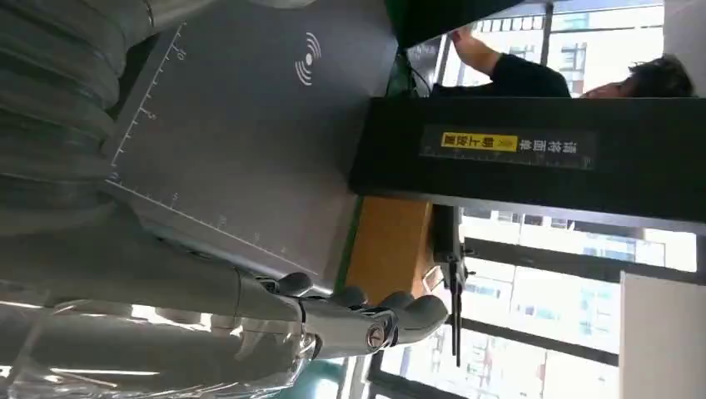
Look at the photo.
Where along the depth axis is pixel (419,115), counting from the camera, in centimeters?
48.9 cm
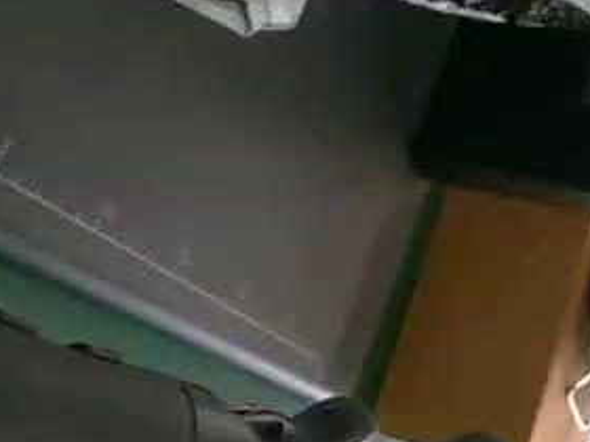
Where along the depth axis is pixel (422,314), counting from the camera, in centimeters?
61.2 cm
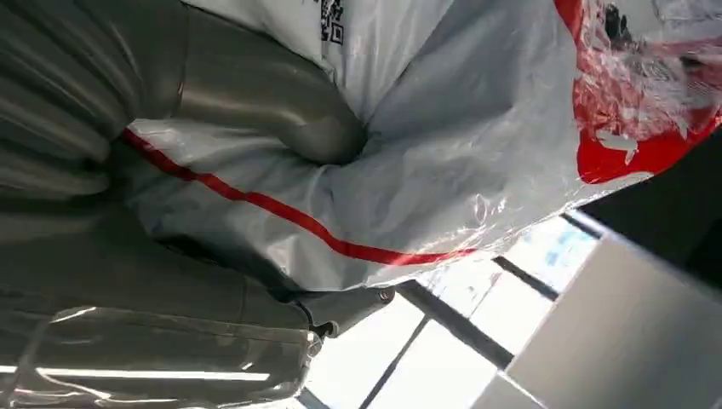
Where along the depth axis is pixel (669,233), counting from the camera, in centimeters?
32.7 cm
